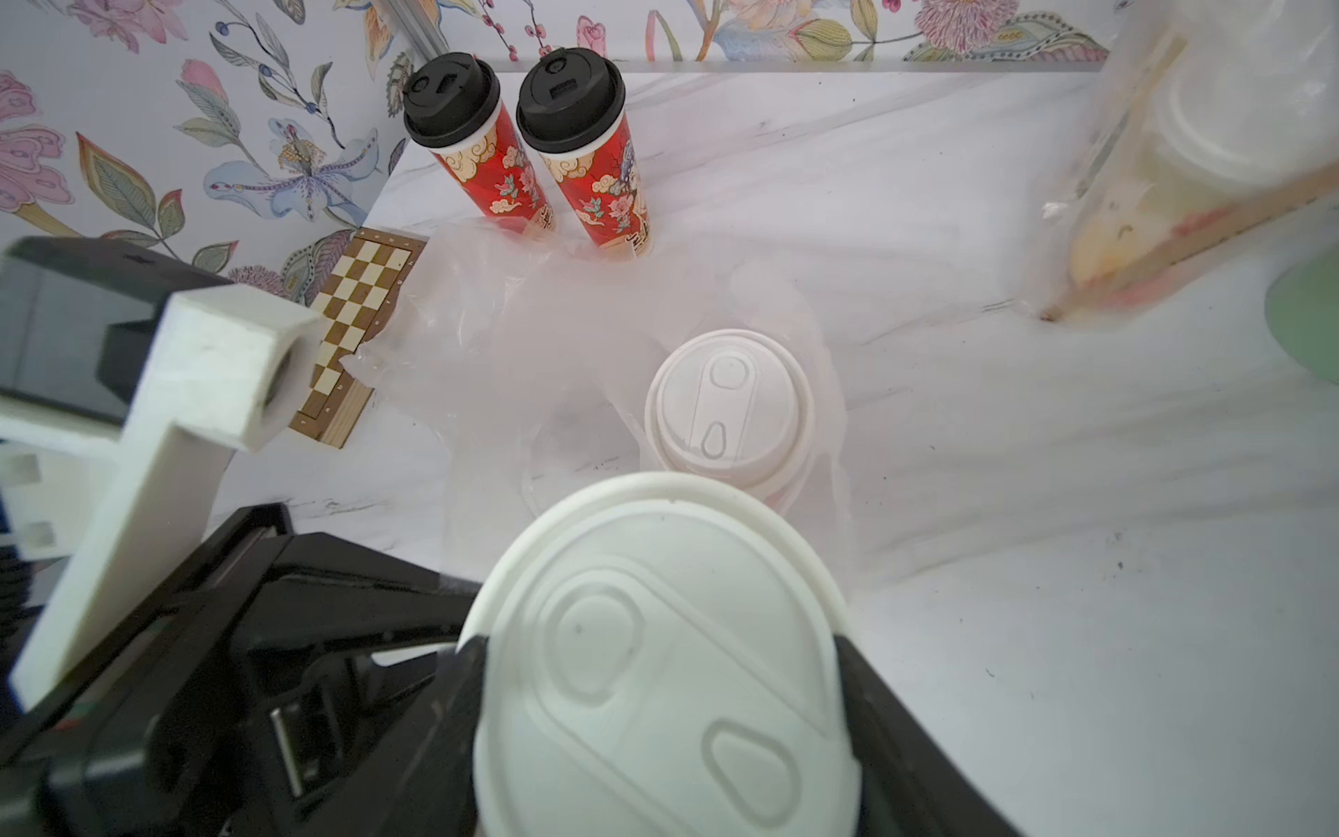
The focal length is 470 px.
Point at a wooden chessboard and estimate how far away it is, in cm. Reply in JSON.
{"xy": [360, 291], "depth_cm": 55.5}
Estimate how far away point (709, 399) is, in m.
0.239
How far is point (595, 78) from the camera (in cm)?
35.3
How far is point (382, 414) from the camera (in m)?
0.518
